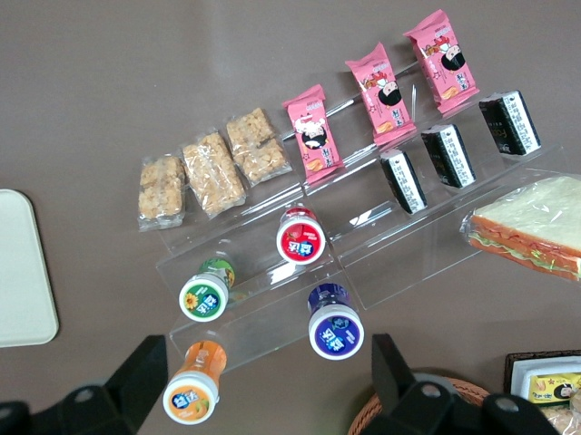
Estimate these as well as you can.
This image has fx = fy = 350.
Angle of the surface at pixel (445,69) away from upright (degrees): 87
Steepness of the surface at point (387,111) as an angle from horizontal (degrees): 1
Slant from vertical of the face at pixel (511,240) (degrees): 15
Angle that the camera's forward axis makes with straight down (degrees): 11
